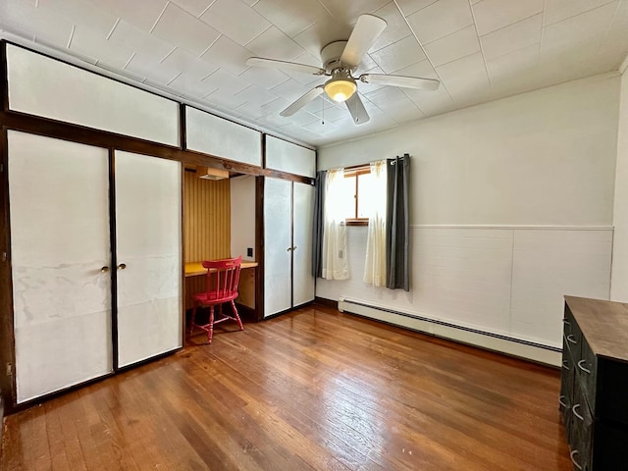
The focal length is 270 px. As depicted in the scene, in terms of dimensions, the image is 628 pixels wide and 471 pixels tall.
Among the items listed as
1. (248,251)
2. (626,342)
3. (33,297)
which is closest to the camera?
(626,342)

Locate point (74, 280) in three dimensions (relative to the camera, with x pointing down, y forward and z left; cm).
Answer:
(36, 213, 192)

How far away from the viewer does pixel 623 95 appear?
85.7 inches

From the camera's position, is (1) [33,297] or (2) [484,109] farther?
(2) [484,109]

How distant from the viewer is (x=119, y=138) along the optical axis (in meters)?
2.34

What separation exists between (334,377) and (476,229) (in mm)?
2190

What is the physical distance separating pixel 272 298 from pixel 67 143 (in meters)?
2.75

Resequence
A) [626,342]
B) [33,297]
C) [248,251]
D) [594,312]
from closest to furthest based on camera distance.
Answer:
1. [626,342]
2. [594,312]
3. [33,297]
4. [248,251]

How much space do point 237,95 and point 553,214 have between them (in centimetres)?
332

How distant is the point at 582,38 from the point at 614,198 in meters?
1.33

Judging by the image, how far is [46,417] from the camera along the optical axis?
1848 mm

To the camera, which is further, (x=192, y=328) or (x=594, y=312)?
(x=192, y=328)

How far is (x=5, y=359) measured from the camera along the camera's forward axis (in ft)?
6.10

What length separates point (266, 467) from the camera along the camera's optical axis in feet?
4.82

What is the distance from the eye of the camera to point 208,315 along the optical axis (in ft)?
12.9

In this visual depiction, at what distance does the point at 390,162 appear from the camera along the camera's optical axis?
3562mm

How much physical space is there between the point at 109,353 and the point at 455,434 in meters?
2.79

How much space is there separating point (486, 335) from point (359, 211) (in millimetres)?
2223

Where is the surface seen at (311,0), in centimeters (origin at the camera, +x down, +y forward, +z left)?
(-137, 156, 1)

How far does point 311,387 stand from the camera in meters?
2.23

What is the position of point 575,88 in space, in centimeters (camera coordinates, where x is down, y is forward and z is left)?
(-134, 243, -238)

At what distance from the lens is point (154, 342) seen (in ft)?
8.65
